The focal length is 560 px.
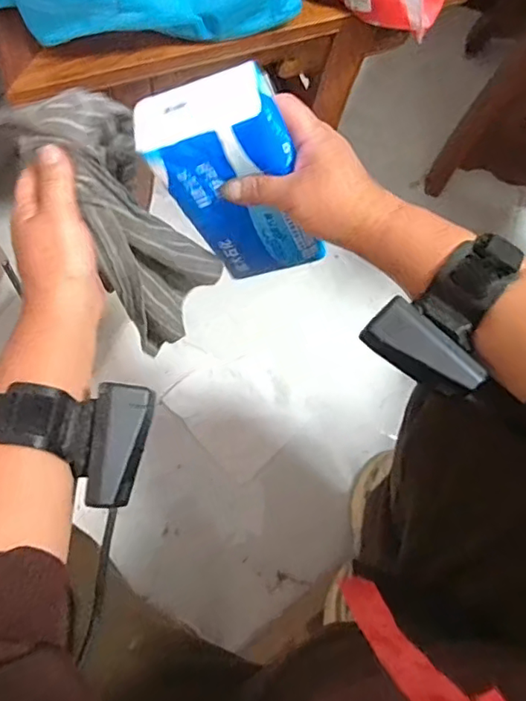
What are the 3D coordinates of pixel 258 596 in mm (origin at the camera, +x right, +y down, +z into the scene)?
(-11, 300, 740)

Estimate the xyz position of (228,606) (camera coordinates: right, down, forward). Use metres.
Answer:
(-0.047, 0.308, 0.726)

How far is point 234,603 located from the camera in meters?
0.728

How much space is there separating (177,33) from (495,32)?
0.811 m

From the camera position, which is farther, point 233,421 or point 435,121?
point 435,121

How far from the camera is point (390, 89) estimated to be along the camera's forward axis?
97.8 cm

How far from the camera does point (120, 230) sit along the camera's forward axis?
0.377 meters

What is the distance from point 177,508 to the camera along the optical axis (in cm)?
75.4

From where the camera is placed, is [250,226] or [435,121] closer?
[250,226]

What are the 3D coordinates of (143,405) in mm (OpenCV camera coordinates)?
(-71, 32, 331)

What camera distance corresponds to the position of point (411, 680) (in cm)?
27.8

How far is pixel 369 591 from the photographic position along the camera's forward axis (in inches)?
14.79

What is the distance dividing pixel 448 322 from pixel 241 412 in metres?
0.477

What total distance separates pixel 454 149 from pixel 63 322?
30.62 inches

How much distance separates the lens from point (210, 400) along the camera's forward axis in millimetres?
794

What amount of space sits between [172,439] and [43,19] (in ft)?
1.741

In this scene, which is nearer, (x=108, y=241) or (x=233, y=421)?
(x=108, y=241)

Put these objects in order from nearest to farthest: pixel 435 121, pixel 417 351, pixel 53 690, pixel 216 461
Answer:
1. pixel 53 690
2. pixel 417 351
3. pixel 216 461
4. pixel 435 121

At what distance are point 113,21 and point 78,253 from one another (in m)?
0.247

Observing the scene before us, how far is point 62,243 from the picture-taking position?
1.098ft

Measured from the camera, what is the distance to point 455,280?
347 millimetres

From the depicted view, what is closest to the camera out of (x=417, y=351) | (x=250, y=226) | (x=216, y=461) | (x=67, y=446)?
(x=67, y=446)

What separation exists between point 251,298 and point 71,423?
1.732 feet
